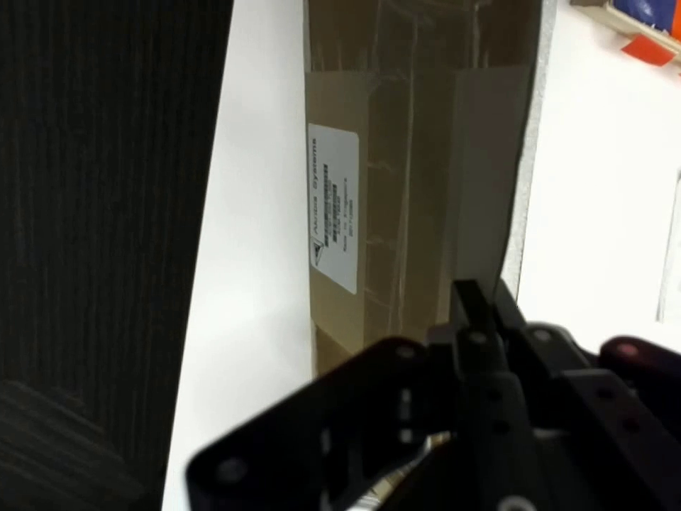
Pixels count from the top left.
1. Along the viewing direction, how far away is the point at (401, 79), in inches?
It's 7.4 inches away.
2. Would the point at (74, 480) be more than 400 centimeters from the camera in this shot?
no
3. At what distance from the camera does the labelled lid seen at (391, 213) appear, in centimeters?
20.4 centimeters or so.
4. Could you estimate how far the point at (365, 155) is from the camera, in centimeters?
That's 21.8 centimeters.
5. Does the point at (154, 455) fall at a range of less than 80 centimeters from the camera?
no
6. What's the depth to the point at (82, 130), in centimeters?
The point at (82, 130) sits about 123.0 centimeters away.
